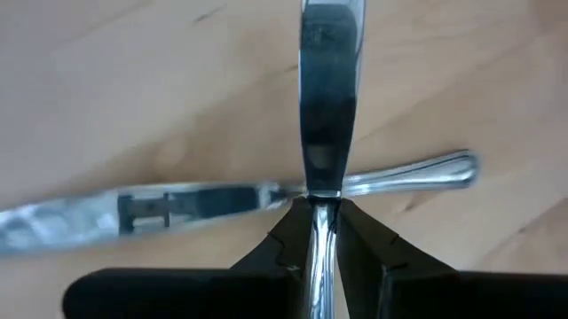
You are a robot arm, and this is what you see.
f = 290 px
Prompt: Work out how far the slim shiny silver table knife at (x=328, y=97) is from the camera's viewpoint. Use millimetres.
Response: 77 millimetres

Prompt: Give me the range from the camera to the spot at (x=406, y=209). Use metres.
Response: 0.153 metres

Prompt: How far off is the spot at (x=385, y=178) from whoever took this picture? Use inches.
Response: 5.7 inches

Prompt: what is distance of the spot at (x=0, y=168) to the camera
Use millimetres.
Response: 110 millimetres

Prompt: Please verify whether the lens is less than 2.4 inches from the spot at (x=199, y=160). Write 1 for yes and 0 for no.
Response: 0

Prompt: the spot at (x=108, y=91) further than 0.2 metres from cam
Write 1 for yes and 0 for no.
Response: 0

